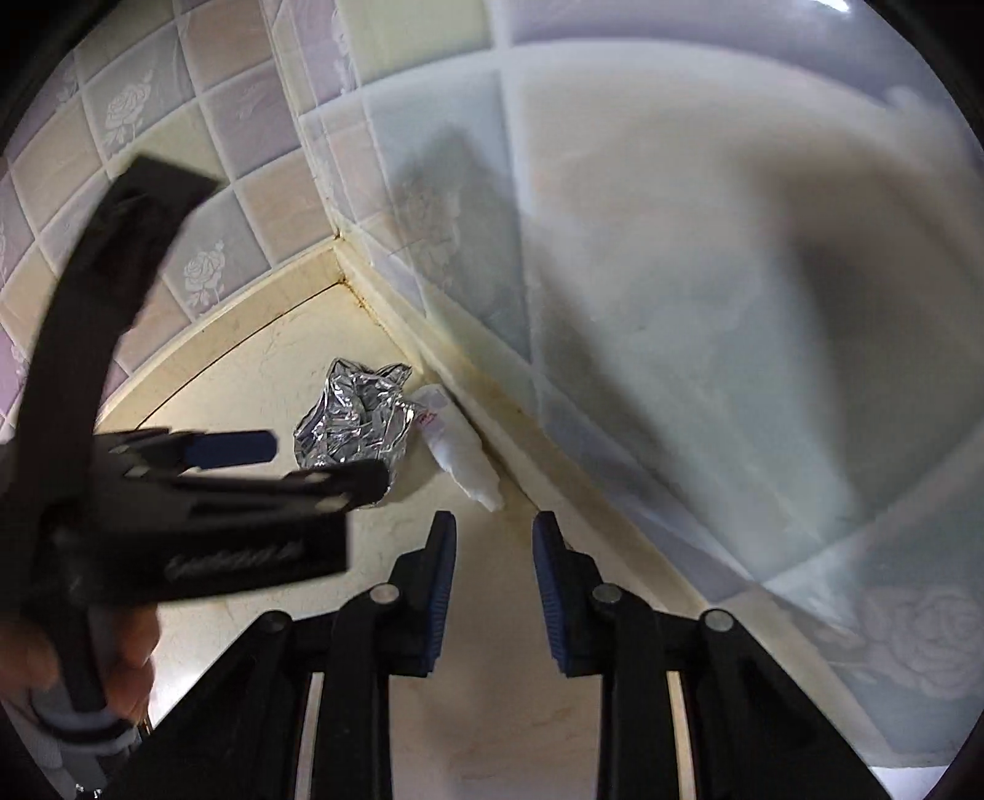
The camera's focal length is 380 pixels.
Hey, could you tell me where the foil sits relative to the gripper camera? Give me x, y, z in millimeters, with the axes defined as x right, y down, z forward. (-72, 1, 179)
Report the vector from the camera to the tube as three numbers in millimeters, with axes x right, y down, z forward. (-18, 14, 186)
